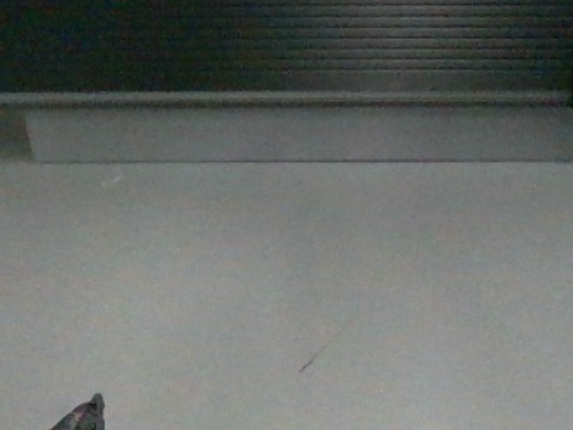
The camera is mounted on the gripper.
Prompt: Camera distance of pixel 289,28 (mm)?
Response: About 1458 millimeters.

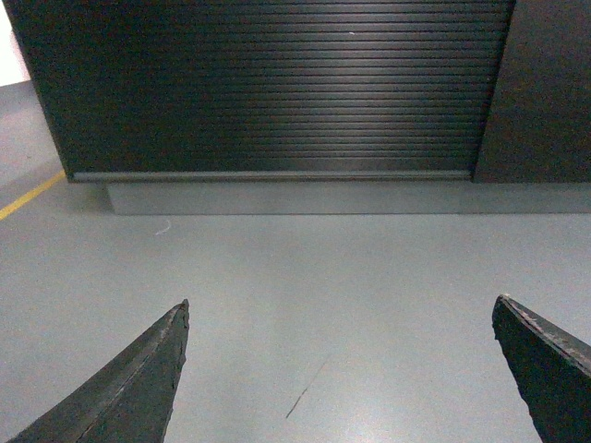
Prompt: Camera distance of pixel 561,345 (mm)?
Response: About 77 millimeters.

